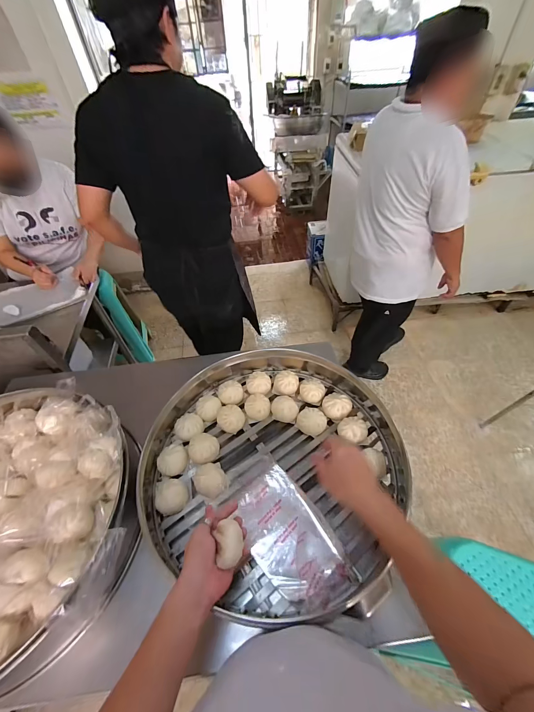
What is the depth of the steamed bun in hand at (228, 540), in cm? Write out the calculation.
Edge pixels: (226, 518), (232, 569)
Physical size ≈ 8.3 cm
Size in pixels = √((232 - 226)² + (569 - 518)²) = 51 px
Focal length ≈ 290 px
Distance from the camera = focal length · physical size / size in pixels = 290 · 8.3 / 51 = 47.2 cm
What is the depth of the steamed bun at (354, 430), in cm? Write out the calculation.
Edge pixels: (336, 430), (368, 430)
Physical size ≈ 7.5 cm
Size in pixels = 368 - 336 = 32 px
Distance from the camera = focal length · physical size / size in pixels = 290 · 7.5 / 32 = 68.0 cm
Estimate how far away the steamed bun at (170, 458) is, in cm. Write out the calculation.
Edge pixels: (172, 443), (172, 477)
Physical size ≈ 7.7 cm
Size in pixels = 477 - 443 = 34 px
Distance from the camera = focal length · physical size / size in pixels = 290 · 7.7 / 34 = 65.7 cm
